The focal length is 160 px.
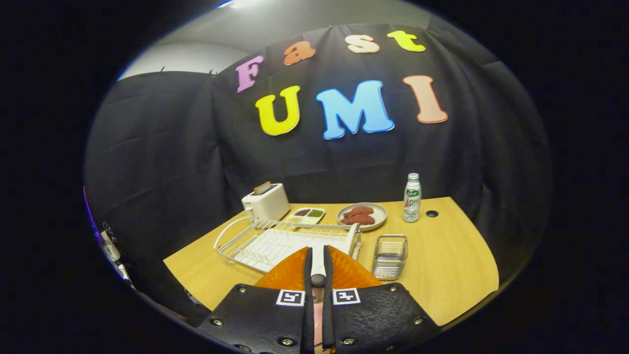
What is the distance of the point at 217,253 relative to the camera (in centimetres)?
46.2

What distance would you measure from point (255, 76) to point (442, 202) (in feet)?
4.54

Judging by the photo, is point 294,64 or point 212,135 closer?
point 294,64

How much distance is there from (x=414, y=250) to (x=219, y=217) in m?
1.21

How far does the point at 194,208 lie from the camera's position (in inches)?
32.89

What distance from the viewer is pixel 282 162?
90.3 cm

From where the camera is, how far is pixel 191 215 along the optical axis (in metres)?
0.81

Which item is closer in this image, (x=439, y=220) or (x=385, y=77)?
(x=439, y=220)

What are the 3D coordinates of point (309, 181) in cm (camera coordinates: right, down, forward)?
(-5.1, -1.4, 87.6)

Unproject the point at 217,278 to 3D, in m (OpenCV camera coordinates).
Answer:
(-0.306, 0.328, 0.329)

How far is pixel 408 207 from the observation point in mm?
504

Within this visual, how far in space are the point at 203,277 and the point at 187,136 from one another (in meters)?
0.98

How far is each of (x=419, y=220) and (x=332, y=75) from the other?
861mm

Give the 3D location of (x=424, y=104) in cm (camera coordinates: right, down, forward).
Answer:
(48.9, -41.6, 53.9)

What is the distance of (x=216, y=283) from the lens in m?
0.30

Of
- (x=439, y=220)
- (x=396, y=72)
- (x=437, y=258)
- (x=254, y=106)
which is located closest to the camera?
(x=437, y=258)

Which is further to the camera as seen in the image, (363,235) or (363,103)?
(363,103)

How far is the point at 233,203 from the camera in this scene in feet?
3.83

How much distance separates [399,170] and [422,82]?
53.6cm

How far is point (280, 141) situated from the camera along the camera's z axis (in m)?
0.87

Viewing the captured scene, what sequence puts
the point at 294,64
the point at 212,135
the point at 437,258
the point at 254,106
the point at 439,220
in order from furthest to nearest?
the point at 212,135 > the point at 254,106 > the point at 294,64 > the point at 439,220 > the point at 437,258

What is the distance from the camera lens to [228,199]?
3.621 ft

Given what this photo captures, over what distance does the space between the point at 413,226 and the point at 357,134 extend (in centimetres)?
51.5
